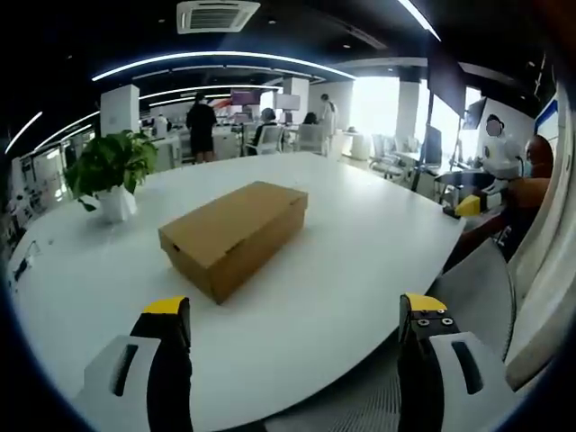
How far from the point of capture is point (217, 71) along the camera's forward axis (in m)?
4.199

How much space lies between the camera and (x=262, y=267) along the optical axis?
0.349m

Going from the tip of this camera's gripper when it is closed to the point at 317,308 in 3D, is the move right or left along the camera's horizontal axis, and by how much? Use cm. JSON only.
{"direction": "right", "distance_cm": 3.8}

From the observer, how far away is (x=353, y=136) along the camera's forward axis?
180.34 inches

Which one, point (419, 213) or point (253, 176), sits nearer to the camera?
point (419, 213)

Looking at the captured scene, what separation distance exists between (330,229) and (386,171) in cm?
261.8

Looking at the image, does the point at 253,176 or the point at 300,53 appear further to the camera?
the point at 300,53

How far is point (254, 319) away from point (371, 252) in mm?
286

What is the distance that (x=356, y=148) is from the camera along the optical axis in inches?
184.84

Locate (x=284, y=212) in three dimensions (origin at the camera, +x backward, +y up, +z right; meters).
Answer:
(-0.368, 0.003, -0.020)

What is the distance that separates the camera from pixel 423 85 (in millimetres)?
3151

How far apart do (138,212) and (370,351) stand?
0.740 meters

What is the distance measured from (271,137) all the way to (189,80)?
4661 mm

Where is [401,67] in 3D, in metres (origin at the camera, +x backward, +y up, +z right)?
(-2.987, 3.522, 2.567)

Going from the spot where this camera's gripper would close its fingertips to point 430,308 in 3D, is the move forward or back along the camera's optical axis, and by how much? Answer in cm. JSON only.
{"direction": "back", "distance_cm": 4.8}

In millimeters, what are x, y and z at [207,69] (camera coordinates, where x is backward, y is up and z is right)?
(-3856, 4174, -2524)

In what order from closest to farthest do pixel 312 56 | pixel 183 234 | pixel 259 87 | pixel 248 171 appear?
pixel 183 234 < pixel 248 171 < pixel 312 56 < pixel 259 87

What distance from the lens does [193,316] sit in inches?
9.31

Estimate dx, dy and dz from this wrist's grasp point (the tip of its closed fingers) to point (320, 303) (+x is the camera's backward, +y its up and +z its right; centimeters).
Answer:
(-15.8, -9.4, 4.4)

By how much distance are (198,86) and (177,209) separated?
6.654m

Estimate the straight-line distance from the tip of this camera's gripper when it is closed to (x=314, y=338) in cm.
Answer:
16.3

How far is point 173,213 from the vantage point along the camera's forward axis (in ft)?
1.663

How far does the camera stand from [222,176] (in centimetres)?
80.5

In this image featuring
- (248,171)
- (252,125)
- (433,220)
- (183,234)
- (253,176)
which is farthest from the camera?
(252,125)

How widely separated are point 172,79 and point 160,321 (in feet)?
21.988

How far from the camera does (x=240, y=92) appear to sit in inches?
110.15

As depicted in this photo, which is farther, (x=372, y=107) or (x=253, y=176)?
(x=372, y=107)
